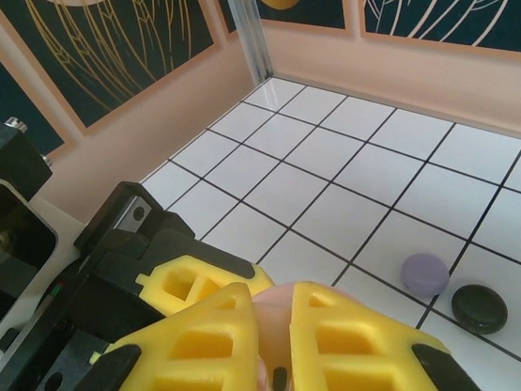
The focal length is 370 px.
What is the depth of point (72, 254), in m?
0.145
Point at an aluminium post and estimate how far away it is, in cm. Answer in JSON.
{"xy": [243, 6], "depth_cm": 77.1}
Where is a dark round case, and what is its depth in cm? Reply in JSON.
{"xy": [478, 308], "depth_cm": 36.4}
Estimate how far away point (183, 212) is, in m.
0.591
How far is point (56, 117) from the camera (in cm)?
60.4
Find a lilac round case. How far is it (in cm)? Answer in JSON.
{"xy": [425, 273], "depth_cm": 40.2}
